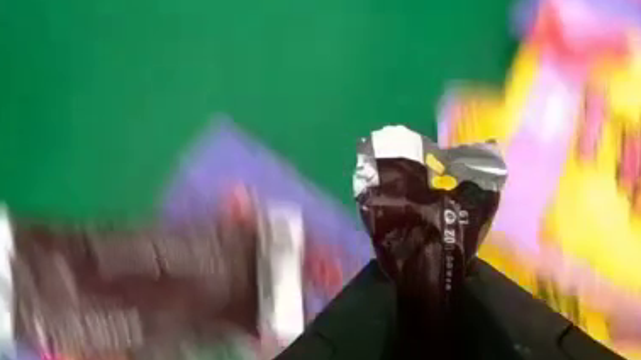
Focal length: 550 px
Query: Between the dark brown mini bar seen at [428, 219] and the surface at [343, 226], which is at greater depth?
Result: the surface at [343, 226]
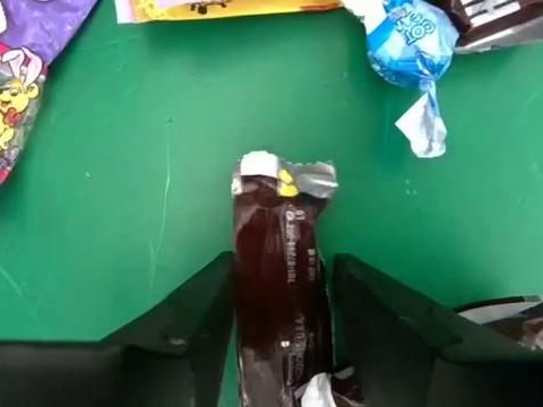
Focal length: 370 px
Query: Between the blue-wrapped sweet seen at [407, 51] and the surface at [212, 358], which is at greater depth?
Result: the blue-wrapped sweet seen at [407, 51]
